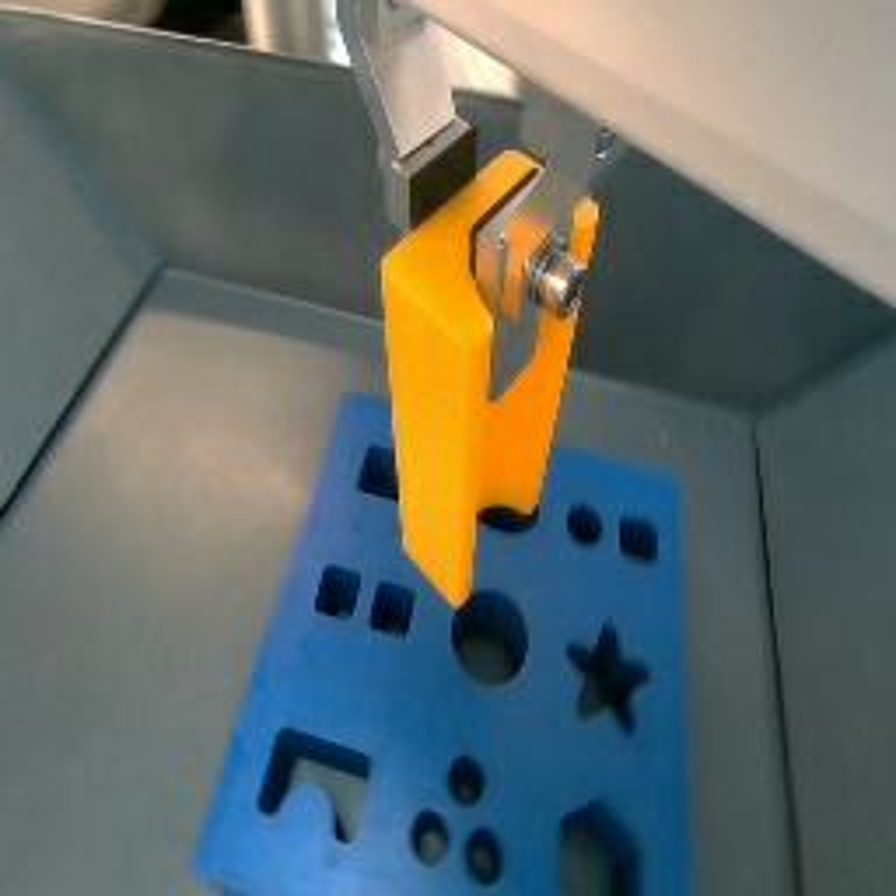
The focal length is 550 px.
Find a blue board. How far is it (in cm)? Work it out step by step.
Pixel: (526, 740)
Opposite edges: (264, 645), (680, 645)
Apparent size = 680 - 264 = 416 px
Real size ≈ 23.3 cm
Distance from the camera = focal length × real size / apparent size = 550 × 23.3 / 416 = 30.8 cm
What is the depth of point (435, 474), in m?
0.156
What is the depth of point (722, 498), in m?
0.413
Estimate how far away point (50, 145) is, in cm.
45.3
